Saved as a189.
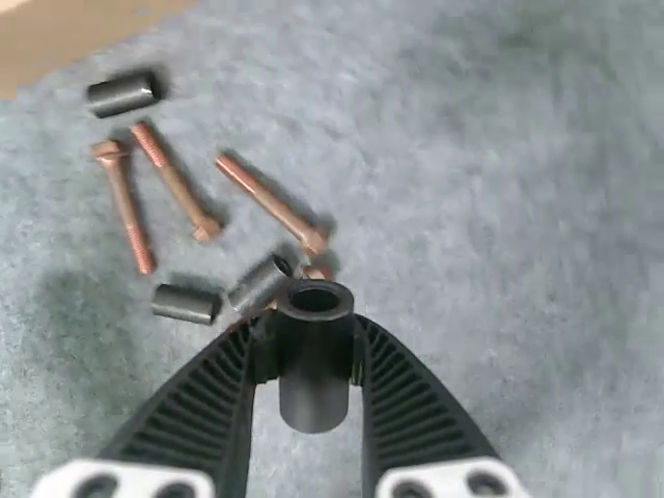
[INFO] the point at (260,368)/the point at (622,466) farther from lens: the point at (622,466)
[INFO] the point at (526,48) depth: 233 millimeters
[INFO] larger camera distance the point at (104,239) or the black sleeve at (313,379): the point at (104,239)
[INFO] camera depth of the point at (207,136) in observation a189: 255 millimeters
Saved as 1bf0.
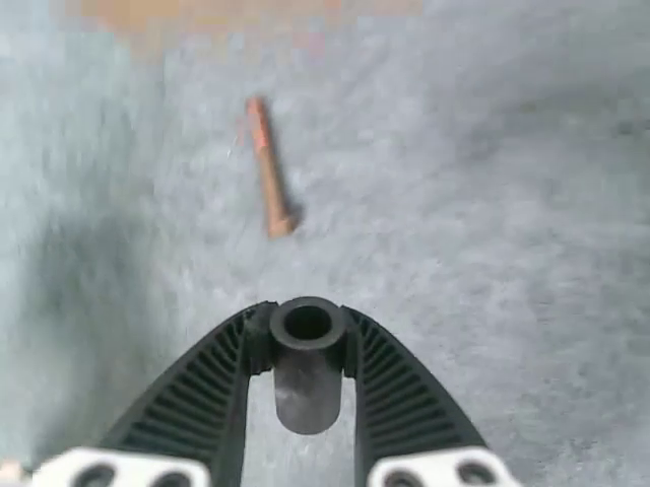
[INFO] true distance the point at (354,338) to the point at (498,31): 203 millimeters
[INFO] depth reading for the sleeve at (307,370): 117 millimeters
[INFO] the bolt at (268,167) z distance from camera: 256 millimeters
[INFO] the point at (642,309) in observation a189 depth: 252 millimeters
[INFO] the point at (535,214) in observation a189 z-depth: 247 millimeters
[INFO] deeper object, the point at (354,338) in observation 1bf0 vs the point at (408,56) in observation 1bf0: the point at (408,56) in observation 1bf0
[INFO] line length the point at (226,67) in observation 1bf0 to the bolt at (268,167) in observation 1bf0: 62 millimeters
